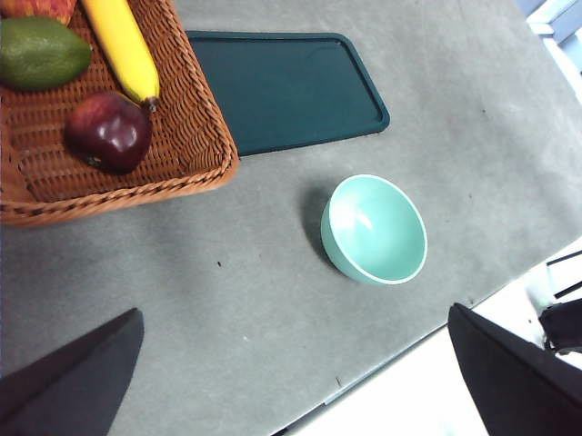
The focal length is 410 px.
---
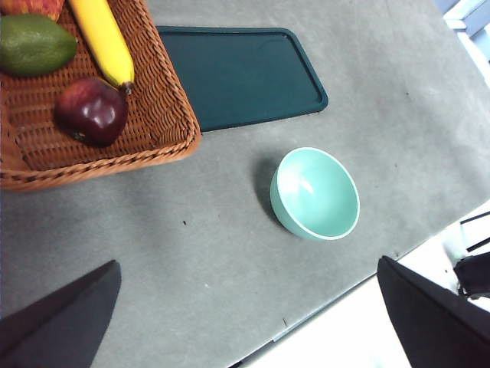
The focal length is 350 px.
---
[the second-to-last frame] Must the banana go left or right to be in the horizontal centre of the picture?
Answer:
Right.
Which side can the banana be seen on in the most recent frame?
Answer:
Left.
